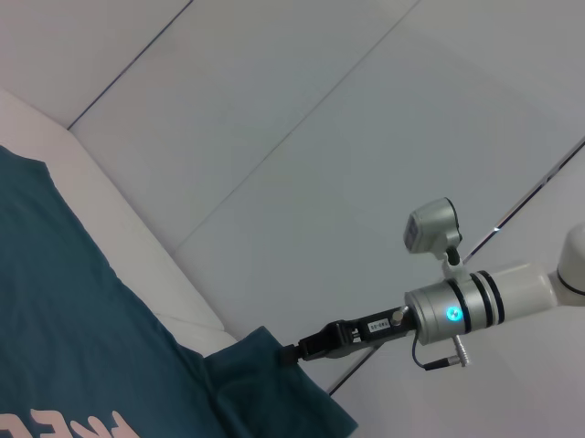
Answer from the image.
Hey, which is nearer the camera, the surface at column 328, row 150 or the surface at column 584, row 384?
The nearer one is the surface at column 584, row 384.
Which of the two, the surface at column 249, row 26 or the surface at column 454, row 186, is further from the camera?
The farther one is the surface at column 249, row 26.
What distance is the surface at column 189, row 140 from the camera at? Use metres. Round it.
Depth: 1.07 m.
